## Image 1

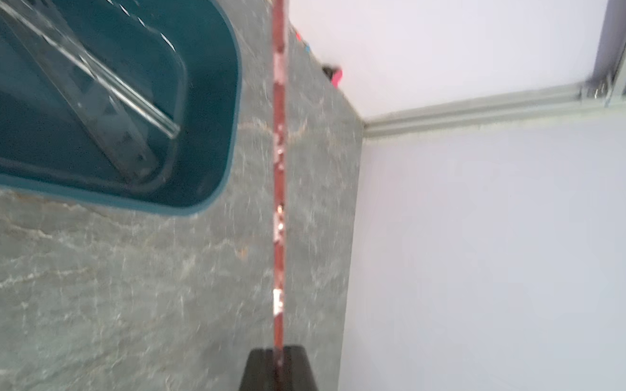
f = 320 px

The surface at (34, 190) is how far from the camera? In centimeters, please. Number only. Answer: 13.7
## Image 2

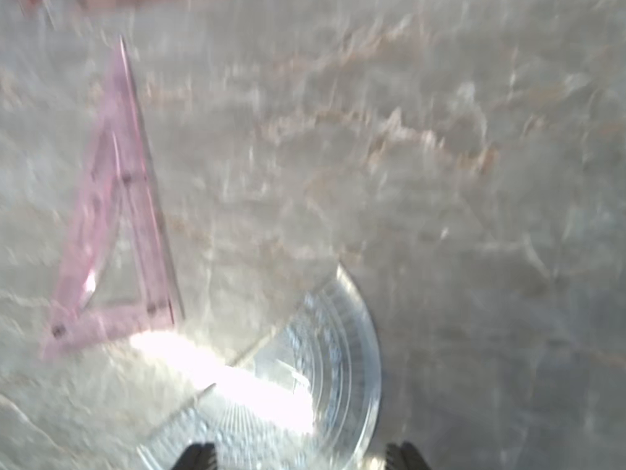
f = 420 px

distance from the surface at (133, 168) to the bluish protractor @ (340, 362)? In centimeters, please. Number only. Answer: 10.8
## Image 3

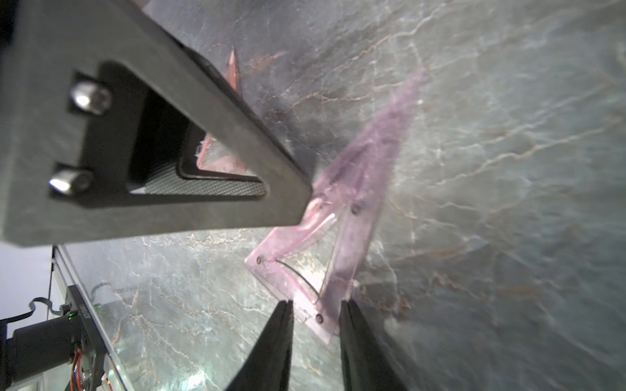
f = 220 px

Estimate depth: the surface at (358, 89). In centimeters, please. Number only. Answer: 10.0
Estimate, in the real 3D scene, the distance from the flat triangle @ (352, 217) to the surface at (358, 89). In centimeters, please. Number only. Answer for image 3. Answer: 5.4
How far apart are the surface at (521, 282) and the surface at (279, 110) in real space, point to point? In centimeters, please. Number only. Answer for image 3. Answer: 12.4
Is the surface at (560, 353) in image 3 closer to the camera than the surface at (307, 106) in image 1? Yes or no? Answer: Yes
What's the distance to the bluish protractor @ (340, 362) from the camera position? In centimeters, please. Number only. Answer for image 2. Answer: 14.8
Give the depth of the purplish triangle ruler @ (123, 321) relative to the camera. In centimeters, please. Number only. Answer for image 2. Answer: 16.3
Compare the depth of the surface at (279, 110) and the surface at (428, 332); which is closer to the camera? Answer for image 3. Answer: surface at (428, 332)
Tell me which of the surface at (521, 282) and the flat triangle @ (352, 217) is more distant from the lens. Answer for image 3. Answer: flat triangle @ (352, 217)
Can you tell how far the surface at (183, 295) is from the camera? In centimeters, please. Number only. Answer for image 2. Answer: 16.0
